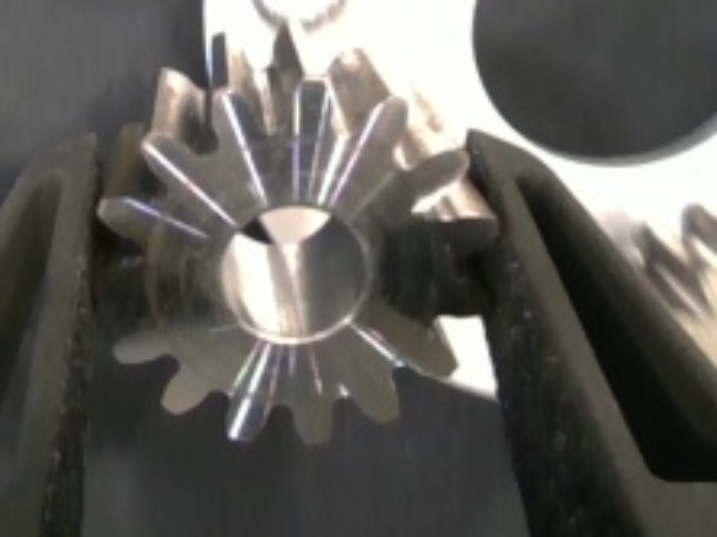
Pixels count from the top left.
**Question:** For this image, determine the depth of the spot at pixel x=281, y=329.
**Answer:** That's 112 millimetres.

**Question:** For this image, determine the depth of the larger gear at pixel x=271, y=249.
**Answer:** That's 113 millimetres.

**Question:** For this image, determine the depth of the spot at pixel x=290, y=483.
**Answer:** That's 210 millimetres.

